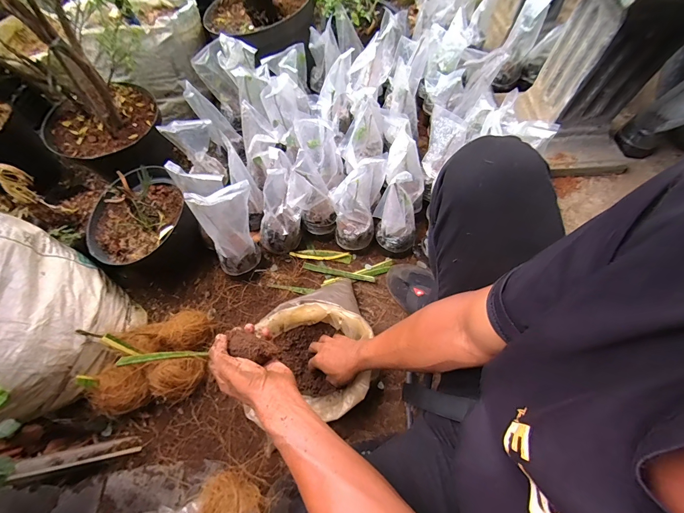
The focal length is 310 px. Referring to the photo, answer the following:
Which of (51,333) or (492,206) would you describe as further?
(51,333)

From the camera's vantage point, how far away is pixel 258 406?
0.356 m

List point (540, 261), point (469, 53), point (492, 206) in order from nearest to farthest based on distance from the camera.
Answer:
1. point (540, 261)
2. point (492, 206)
3. point (469, 53)

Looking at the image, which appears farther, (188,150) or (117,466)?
(188,150)

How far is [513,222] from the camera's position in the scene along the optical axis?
0.329 metres

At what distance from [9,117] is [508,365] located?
1.280 meters

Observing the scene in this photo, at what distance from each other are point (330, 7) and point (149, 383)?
1.055 metres

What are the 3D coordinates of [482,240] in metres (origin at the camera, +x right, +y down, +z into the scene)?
(0.151, -0.017, 0.337)

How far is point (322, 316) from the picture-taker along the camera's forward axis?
0.617 m

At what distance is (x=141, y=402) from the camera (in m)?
0.616

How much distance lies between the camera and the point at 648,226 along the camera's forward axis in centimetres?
18.5

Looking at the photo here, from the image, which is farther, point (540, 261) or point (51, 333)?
point (51, 333)

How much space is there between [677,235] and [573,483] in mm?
156

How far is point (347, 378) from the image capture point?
20.52 inches

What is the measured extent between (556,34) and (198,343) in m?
1.216

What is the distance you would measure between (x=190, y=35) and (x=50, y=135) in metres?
0.467

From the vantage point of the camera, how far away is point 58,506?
518 millimetres

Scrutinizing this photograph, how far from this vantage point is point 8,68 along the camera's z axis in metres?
0.722

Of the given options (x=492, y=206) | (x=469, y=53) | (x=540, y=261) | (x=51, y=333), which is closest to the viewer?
(x=540, y=261)

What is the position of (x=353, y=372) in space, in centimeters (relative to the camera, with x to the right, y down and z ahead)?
(1.8, 18.7, 50.8)

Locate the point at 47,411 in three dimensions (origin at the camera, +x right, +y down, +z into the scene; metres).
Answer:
(-0.582, 0.307, 0.621)

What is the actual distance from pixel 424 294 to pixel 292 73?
61.0 centimetres

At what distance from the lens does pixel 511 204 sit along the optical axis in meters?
0.323
